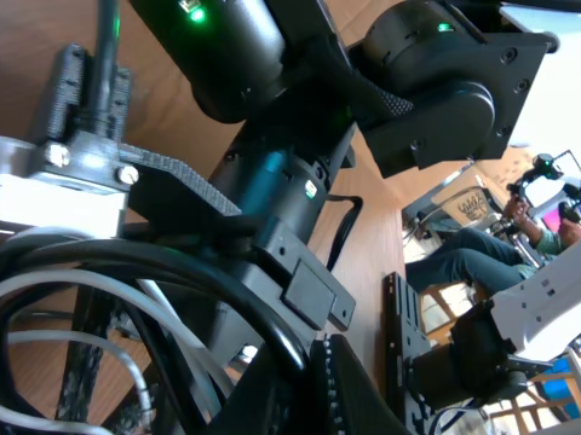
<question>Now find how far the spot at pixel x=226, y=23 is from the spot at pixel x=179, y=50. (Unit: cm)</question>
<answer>2.2 cm</answer>
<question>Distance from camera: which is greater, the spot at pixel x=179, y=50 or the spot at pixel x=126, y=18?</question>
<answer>The spot at pixel x=126, y=18</answer>
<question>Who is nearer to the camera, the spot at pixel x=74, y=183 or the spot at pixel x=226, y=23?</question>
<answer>The spot at pixel x=74, y=183</answer>
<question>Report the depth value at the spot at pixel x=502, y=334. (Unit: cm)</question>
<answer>37.2 cm</answer>
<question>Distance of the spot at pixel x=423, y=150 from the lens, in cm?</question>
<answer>17.2 cm</answer>
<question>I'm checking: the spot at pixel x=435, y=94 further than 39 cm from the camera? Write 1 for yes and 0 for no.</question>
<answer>0</answer>
